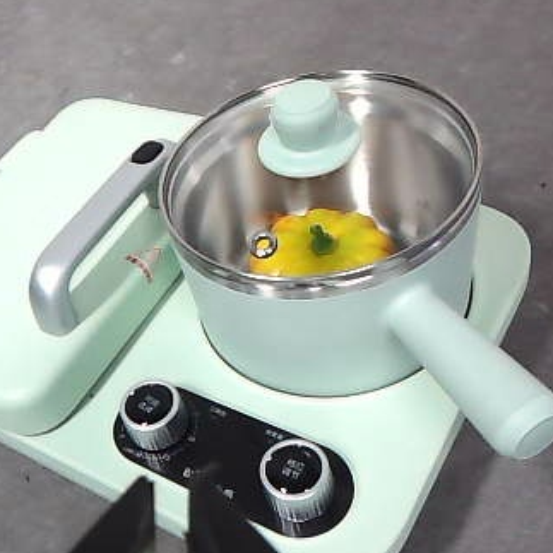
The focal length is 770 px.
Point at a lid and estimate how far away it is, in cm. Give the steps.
Location: (310, 122)
Opposite edges: (165, 213), (479, 152)
Size in the image = √((479 - 165)² + (213 - 152)²) = 320 px
Real size ≈ 15.5 cm
Distance from the camera = focal length · real size / size in the image = 770 · 15.5 / 320 = 37.3 cm
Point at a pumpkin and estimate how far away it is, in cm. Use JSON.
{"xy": [324, 243], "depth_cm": 39.8}
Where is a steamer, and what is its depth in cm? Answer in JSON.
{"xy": [327, 338], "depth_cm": 36.7}
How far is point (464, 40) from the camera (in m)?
0.66
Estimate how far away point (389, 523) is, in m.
0.35
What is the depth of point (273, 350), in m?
0.39
